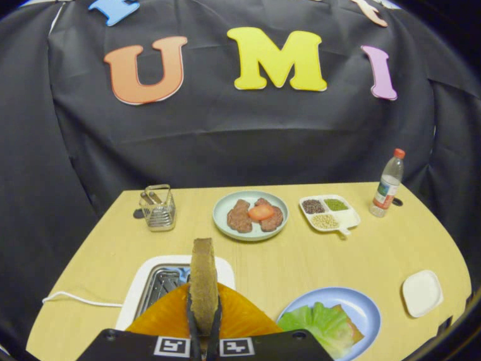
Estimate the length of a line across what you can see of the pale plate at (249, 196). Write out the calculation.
True size ~ 20.3 cm
Edges: (213, 215), (288, 215)
Apparent size = 288 - 213 = 75 px
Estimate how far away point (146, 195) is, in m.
0.474
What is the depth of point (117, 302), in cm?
32.9
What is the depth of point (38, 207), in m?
0.581
